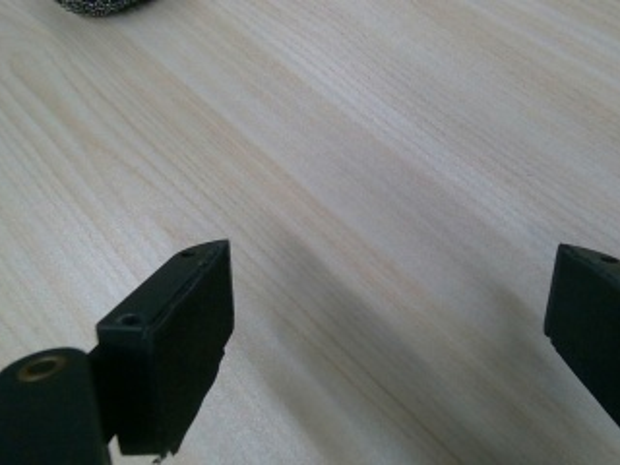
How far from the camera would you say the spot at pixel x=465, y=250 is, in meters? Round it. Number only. 0.11
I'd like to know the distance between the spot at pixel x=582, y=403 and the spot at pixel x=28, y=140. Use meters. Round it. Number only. 0.20
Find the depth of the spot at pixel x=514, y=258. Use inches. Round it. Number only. 4
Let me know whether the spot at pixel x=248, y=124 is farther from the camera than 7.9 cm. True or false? true
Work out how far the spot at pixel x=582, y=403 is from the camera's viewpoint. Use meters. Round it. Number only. 0.10
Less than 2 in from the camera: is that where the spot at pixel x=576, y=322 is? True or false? false
